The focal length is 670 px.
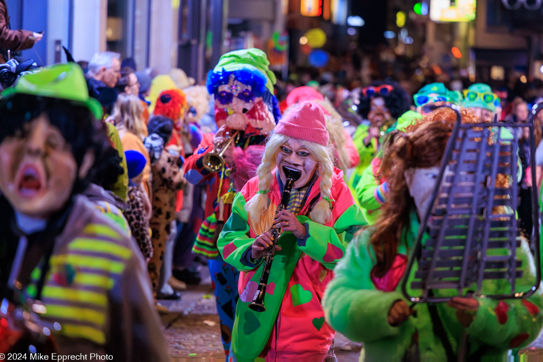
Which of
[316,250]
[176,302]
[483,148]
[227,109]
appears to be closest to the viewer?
[483,148]

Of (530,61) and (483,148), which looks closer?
(483,148)

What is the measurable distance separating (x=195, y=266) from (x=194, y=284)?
1.21 feet

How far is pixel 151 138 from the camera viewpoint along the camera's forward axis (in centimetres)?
617

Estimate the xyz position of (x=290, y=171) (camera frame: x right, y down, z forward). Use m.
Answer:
(0.09, -0.04, 3.21)

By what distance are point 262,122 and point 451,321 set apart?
8.67 feet

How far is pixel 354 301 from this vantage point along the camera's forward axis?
7.18 ft

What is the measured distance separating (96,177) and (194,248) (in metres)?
2.25

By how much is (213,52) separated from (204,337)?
601 inches

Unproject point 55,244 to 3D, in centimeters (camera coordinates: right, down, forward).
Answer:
(-62, 18, 191)

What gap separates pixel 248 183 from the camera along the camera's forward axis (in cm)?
344

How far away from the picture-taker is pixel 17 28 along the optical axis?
17.3ft

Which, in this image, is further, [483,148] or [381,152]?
[381,152]

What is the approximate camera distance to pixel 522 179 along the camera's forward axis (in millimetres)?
2467

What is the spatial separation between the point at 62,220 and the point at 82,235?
8 centimetres

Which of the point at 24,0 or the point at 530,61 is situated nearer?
the point at 24,0

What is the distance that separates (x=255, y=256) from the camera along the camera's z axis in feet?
10.1

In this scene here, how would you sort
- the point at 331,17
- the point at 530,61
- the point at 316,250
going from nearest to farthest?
1. the point at 316,250
2. the point at 530,61
3. the point at 331,17

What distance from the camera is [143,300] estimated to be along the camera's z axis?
1.95m

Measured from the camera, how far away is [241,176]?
4.53 meters

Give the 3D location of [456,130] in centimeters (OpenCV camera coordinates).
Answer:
(59, -16, 210)

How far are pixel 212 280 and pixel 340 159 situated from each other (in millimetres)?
1502

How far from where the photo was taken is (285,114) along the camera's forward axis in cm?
348
